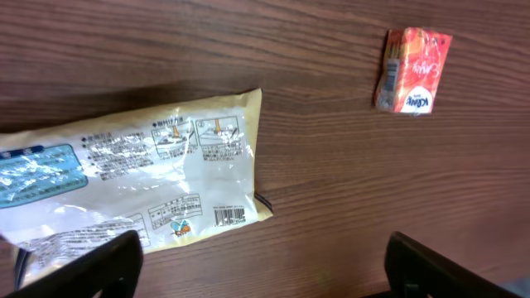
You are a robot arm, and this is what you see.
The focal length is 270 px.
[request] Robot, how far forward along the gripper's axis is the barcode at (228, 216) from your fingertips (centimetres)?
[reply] Approximately 11.3 cm
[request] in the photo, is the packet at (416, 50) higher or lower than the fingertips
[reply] Higher
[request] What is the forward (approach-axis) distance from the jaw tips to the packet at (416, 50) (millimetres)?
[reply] Approximately 179 mm
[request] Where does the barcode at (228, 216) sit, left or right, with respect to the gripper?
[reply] Left
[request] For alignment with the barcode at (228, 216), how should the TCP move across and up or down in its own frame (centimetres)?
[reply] Left 2.9 cm, then down 7.8 cm
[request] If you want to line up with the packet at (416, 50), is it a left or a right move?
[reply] Right
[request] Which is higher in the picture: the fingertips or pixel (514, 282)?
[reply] The fingertips
